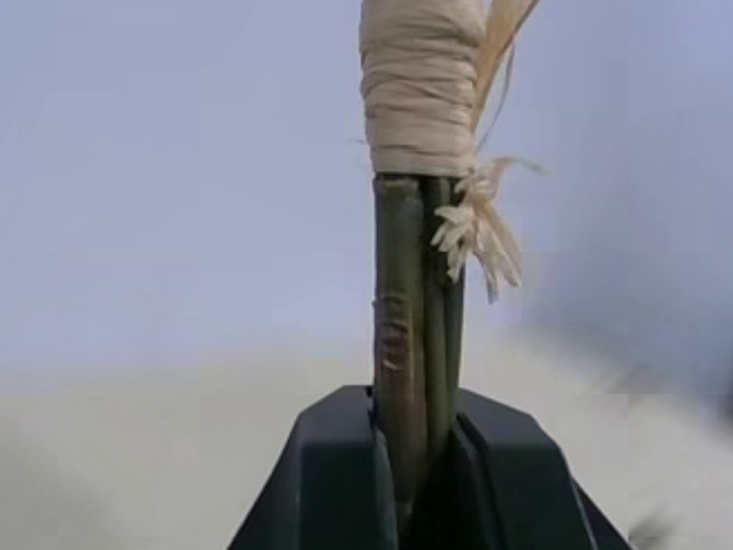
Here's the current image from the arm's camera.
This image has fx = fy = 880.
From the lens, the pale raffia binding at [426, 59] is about 88 millimetres away.
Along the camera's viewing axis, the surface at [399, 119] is 88 millimetres out.
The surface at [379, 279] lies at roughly 87 millimetres from the camera.
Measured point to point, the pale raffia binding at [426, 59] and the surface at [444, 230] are 17 millimetres apart.
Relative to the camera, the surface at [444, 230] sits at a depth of 85 millimetres.
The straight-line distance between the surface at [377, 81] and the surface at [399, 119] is 5 millimetres.
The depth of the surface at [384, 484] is 70 millimetres.
